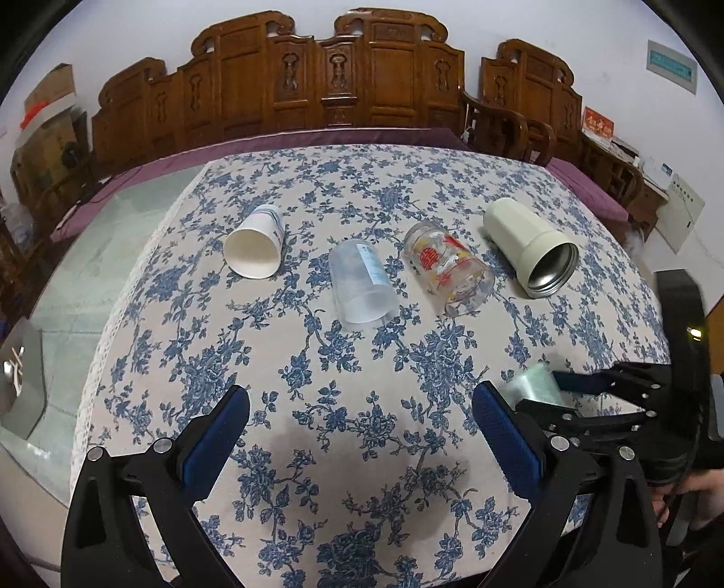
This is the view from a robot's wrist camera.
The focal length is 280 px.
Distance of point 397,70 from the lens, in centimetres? 92.3 centimetres
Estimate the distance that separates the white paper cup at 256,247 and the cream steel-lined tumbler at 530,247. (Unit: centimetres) 31.4 centimetres
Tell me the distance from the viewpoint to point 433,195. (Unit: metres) 0.459 metres
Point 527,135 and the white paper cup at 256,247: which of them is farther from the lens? Point 527,135
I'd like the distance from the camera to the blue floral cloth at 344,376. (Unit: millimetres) 248 millimetres
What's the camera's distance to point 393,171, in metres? 0.515 metres
